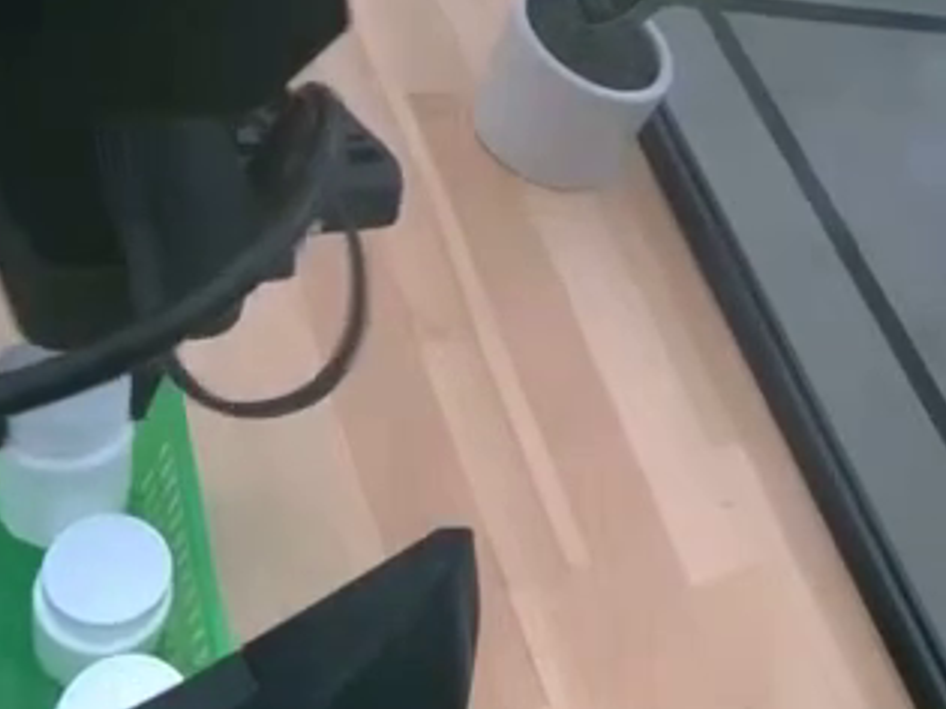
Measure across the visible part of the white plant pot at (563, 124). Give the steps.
Real size ≈ 8.9 cm
Opposite edges: (496, 46), (638, 130)
Size in the image = √((638 - 496)² + (130 - 46)²) = 165 px
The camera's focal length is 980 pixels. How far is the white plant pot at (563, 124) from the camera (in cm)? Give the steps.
Distance from the camera = focal length × real size / size in the image = 980 × 8.9 / 165 = 52.9 cm
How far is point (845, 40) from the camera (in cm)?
268.9
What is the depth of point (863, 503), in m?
0.537
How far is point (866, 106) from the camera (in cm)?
257.4
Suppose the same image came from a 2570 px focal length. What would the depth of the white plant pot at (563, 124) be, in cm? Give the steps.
Distance from the camera = focal length × real size / size in the image = 2570 × 8.9 / 165 = 138.6 cm
